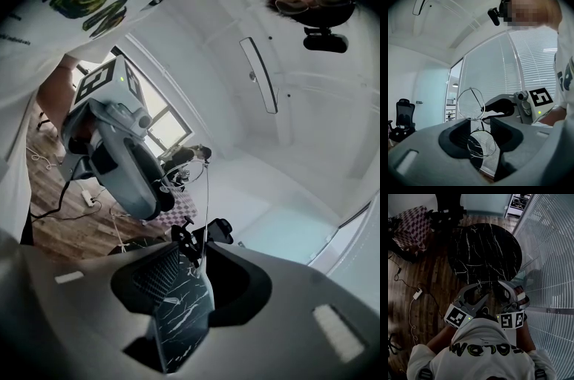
Q1. distance from camera to point x=160, y=97, in metres?
A1. 2.41

Q2. Where along the depth axis is point x=225, y=161, counting from the camera, in metres?
A2. 3.14

Q3. Which has the larger distance to the camera, point x=178, y=197 or point x=261, y=143?
A3. point x=261, y=143

Q4. Okay, point x=214, y=212 versus point x=224, y=134: which one's closer to the camera?
A4. point x=214, y=212

Q5. Let me know the depth of point x=190, y=96. (in metres)
A5. 2.24

Q6. how far away is point x=261, y=143 from point x=160, y=97
(in metres)
A6. 3.01

Q7. How far do you reckon point x=224, y=134 is from point x=225, y=161, in metres?
A7. 0.81

